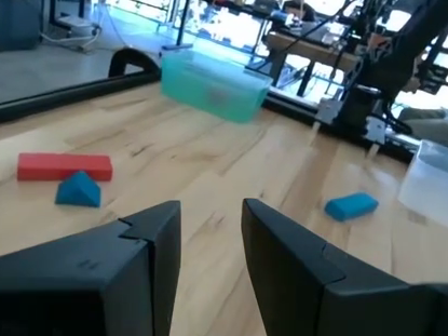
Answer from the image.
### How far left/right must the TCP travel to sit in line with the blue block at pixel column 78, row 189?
Left by 103 millimeters

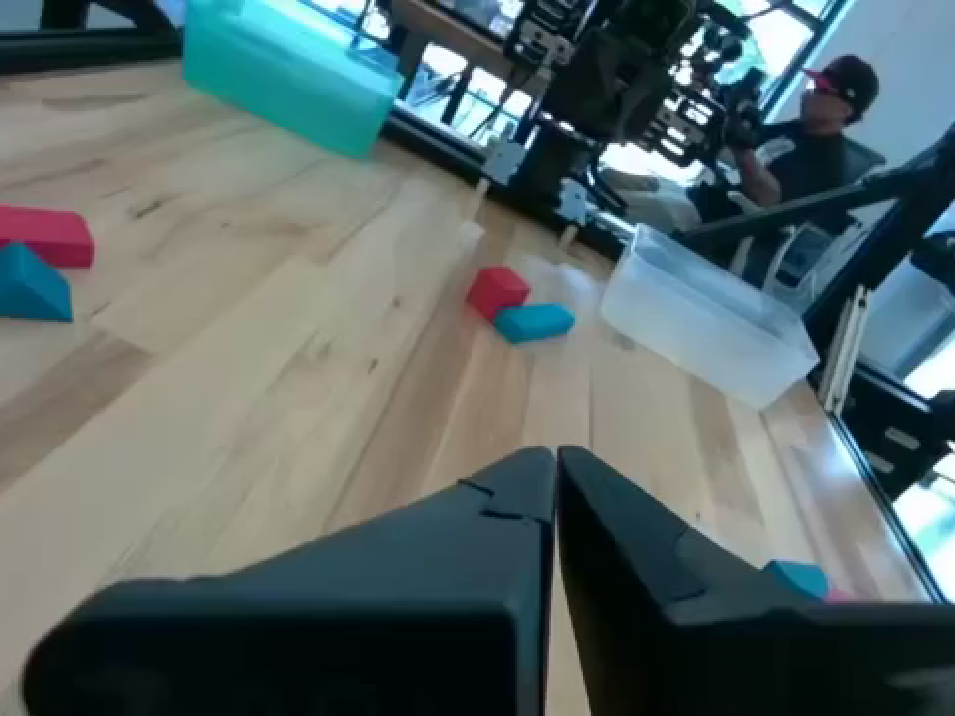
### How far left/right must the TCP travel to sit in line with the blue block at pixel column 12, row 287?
Left by 211 millimeters

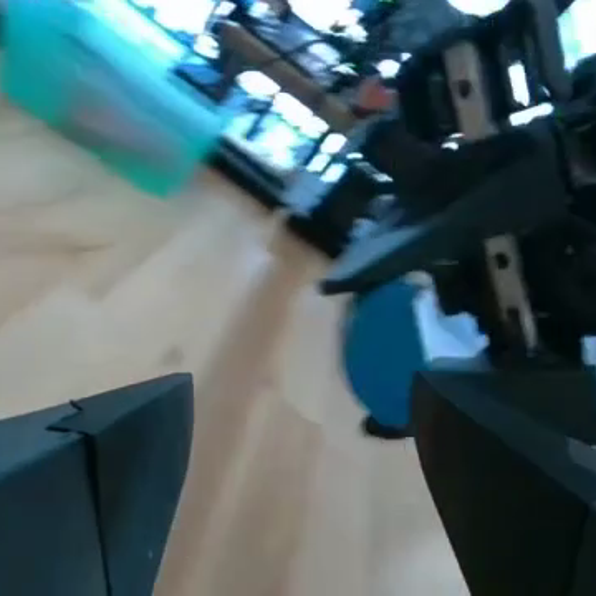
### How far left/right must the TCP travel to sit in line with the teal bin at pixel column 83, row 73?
Left by 147 millimeters

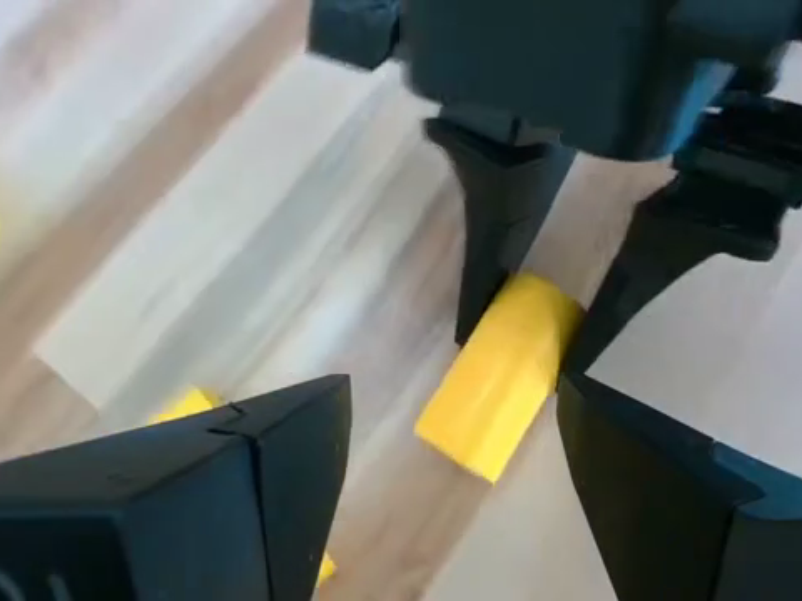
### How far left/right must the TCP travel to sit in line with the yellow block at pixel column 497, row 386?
Right by 18 millimeters

